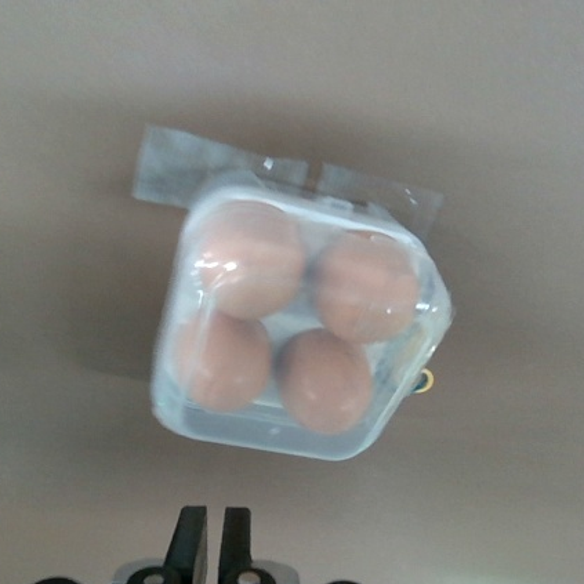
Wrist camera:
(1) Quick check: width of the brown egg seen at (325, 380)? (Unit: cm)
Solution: 3.9 cm or so.
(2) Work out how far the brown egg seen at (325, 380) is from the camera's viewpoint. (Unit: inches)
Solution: That's 8.6 in.
